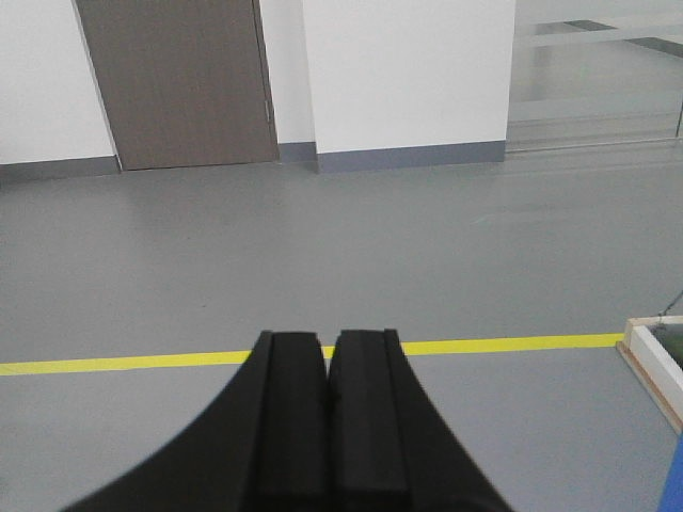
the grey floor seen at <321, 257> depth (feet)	6.3
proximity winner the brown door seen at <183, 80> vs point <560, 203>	point <560, 203>
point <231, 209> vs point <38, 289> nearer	point <38, 289>
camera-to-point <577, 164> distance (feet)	8.2
